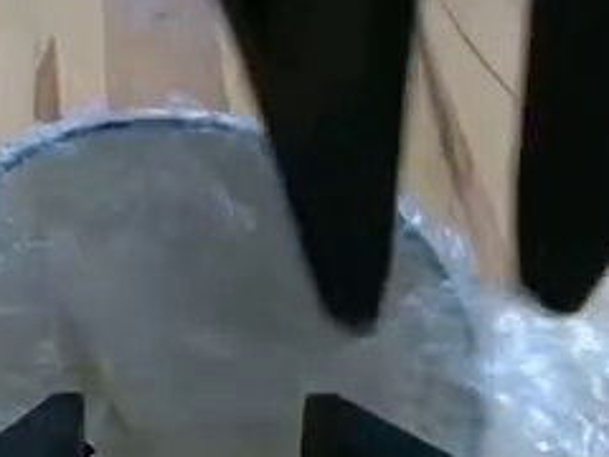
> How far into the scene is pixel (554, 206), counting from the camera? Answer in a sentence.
The camera is 5.3 inches from pixel (554, 206).
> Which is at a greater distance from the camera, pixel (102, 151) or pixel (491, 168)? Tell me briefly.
Probably pixel (491, 168).
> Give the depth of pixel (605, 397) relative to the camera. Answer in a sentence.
I'd say 9.9 inches.
